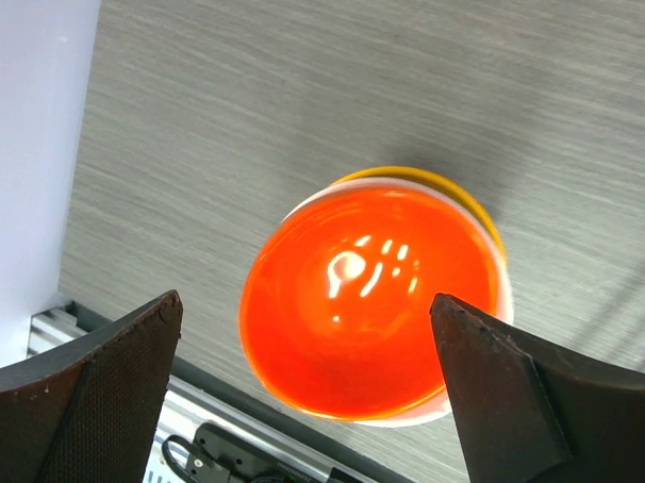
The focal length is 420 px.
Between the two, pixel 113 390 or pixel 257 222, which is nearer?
pixel 113 390

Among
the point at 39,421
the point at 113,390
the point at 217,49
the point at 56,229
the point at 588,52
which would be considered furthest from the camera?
the point at 56,229

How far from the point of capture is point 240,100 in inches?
12.45

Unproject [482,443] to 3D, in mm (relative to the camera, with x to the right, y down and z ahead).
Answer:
(42, 53, 108)

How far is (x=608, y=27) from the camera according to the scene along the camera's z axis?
242 millimetres

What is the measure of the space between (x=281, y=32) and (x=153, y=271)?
22.7cm

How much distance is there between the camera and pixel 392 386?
19.2 centimetres

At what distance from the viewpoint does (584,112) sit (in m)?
0.254

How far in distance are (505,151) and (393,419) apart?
0.183 m

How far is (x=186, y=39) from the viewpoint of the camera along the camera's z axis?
0.319m

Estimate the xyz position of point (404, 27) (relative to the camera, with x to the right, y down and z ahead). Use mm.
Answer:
(54, -140, 273)

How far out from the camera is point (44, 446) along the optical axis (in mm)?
70

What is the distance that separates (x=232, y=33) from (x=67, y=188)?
8.43 inches

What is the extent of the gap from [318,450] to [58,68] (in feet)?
1.307

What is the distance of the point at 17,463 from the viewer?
0.210ft

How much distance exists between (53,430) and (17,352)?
18.15 inches

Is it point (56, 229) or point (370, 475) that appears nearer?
point (370, 475)

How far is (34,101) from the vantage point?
33.9 cm

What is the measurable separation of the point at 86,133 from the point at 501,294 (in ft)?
1.175

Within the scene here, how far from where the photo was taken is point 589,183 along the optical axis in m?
0.261

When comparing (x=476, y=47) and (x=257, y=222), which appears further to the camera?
(x=257, y=222)

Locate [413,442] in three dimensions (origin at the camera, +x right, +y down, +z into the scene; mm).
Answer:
(74, 162, 333)

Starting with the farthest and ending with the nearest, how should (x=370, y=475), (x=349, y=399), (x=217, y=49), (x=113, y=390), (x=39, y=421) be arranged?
1. (x=370, y=475)
2. (x=217, y=49)
3. (x=349, y=399)
4. (x=113, y=390)
5. (x=39, y=421)
